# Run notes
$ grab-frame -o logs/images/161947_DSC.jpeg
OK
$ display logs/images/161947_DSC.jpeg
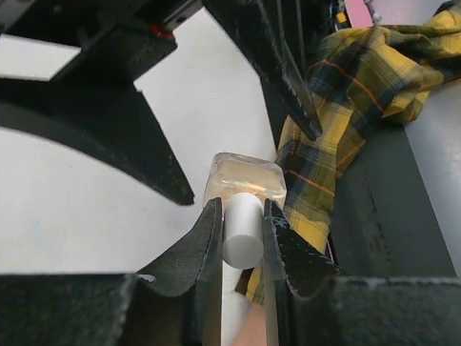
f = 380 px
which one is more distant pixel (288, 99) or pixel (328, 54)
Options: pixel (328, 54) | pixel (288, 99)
pixel (328, 54)
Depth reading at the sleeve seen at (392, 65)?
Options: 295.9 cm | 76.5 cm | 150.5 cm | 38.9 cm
38.9 cm
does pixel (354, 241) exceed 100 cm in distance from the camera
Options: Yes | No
No
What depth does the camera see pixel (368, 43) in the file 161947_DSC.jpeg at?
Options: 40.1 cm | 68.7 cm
40.1 cm
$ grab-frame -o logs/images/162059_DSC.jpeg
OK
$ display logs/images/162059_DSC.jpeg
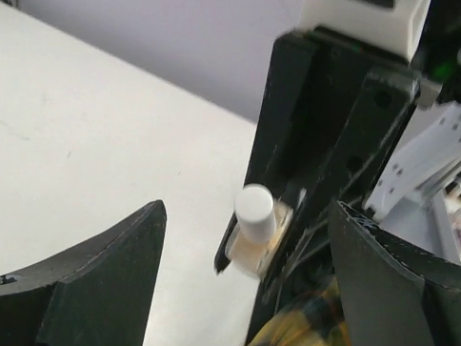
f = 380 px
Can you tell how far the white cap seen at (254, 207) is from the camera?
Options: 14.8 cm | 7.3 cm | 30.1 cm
14.8 cm
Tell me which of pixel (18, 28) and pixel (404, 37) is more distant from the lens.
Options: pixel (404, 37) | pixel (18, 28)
pixel (18, 28)
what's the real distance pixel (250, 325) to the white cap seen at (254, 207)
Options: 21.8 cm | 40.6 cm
40.6 cm
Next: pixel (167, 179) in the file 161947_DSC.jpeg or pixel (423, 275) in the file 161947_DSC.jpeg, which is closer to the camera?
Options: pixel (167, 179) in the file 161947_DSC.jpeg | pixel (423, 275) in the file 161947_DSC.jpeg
pixel (167, 179) in the file 161947_DSC.jpeg
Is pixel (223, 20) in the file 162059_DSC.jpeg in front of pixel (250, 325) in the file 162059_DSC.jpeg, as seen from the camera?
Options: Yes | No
No
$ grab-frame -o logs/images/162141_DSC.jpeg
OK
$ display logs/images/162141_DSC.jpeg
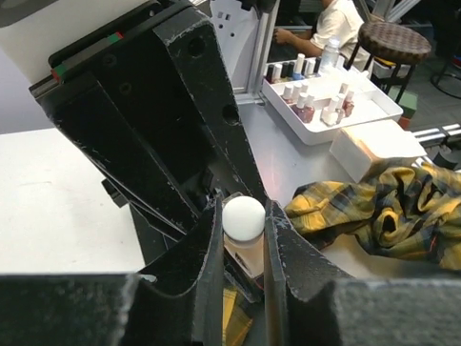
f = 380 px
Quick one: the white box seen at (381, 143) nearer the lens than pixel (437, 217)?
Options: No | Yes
No
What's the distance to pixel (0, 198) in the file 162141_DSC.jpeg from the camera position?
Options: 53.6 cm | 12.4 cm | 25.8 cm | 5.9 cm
53.6 cm
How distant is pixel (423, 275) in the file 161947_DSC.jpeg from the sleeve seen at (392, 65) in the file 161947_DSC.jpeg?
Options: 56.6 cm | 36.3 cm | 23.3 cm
23.3 cm
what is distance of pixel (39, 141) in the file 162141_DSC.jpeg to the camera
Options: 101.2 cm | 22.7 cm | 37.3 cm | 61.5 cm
61.5 cm
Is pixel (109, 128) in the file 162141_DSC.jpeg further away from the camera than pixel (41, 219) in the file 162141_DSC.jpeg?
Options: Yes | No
No
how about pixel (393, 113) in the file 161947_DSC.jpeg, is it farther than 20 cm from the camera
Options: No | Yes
Yes
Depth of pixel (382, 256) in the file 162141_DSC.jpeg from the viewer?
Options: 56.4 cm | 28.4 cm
56.4 cm
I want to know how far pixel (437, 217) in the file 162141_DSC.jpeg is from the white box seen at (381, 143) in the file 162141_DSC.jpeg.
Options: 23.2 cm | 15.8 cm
15.8 cm
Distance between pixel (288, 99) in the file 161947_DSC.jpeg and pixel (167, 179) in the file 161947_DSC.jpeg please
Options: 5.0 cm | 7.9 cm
7.9 cm
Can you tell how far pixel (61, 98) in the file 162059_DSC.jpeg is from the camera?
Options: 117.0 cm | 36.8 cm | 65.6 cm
65.6 cm
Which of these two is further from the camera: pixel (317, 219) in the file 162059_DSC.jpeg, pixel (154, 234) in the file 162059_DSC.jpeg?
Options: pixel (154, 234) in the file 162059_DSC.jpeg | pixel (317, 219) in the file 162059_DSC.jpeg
pixel (317, 219) in the file 162059_DSC.jpeg
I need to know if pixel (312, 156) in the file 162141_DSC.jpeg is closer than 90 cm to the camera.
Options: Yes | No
Yes
